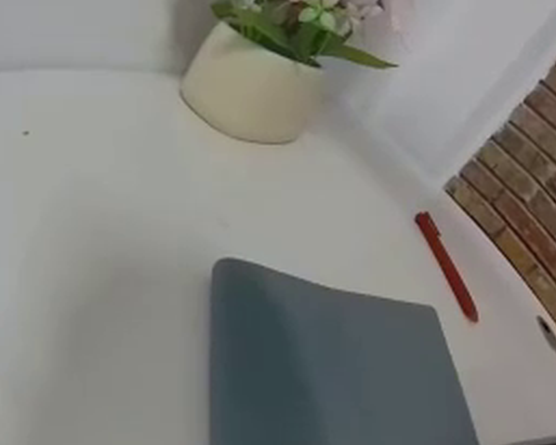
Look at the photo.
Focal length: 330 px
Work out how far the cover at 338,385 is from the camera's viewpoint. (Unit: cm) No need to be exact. 14 centimeters
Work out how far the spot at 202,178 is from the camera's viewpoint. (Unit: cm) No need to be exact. 23 centimeters
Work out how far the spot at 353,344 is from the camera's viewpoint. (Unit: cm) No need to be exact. 16 centimeters
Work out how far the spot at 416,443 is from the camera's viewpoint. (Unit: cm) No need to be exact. 13 centimeters
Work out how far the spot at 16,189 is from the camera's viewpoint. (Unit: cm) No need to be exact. 15 centimeters
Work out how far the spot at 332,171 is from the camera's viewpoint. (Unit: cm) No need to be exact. 35 centimeters
